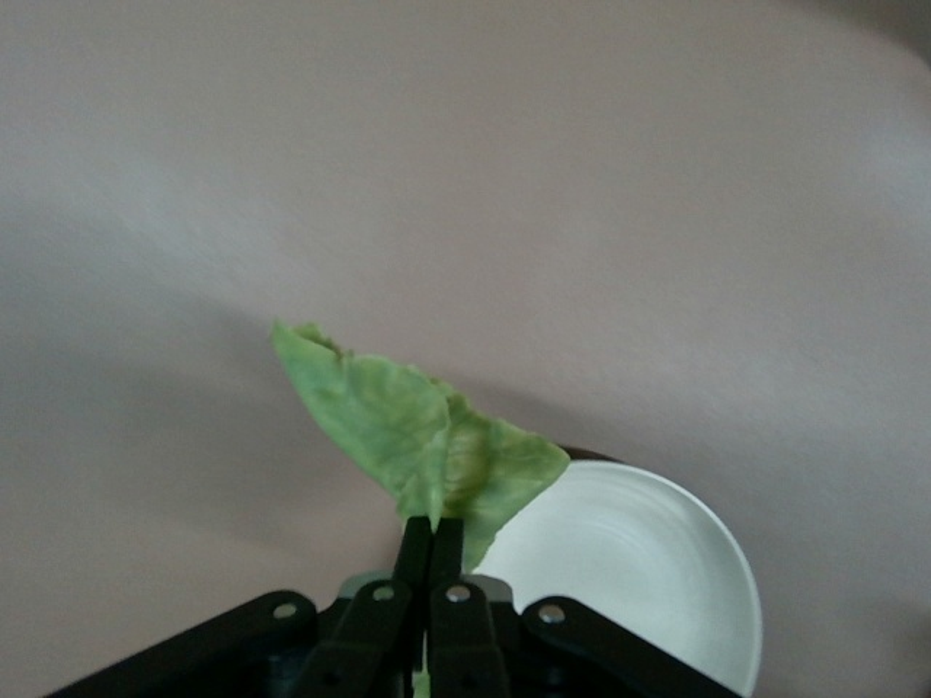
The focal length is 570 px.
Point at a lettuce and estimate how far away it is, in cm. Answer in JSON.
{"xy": [454, 461], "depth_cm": 16.2}
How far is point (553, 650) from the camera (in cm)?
10.3
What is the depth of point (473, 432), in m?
0.17
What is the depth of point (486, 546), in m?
0.16
